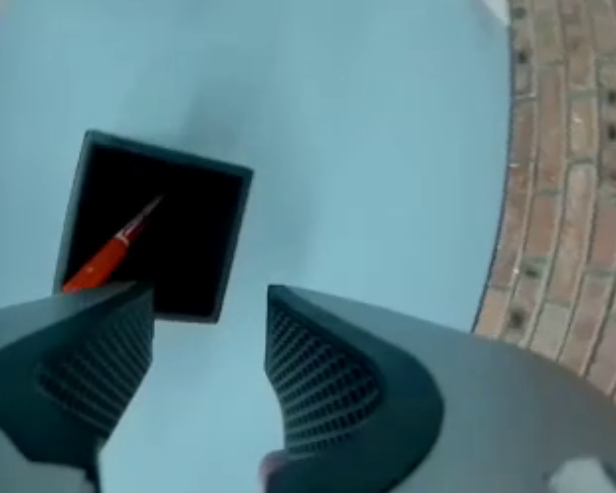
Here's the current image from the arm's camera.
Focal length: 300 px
1. How far does the camera sit from point (260, 208), in inches?
10.6 inches
2. How far does the camera sit from the black square pen holder at pixel (191, 226), in inches?
5.7 inches
3. How far does the camera sit from point (407, 179), in inches?
14.6 inches
4. How far does the camera sit from point (143, 74), in inches?
7.0 inches
5. How far does the camera sit from point (262, 240), in inches?
11.0 inches
